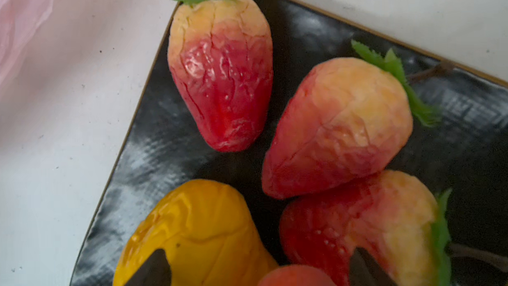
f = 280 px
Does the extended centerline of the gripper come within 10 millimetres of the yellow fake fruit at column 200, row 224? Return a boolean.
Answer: False
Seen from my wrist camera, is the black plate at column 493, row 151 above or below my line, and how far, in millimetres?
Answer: About 13 millimetres up.
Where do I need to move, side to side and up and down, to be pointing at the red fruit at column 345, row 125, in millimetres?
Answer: 32 millimetres right and 37 millimetres up should do it.
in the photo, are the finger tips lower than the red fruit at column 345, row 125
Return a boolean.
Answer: True.
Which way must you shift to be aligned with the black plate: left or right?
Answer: Right, as far as I can tell.
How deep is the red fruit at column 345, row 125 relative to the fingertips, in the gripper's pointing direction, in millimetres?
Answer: 24 millimetres ahead.
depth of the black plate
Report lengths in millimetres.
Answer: Maybe 127 millimetres.
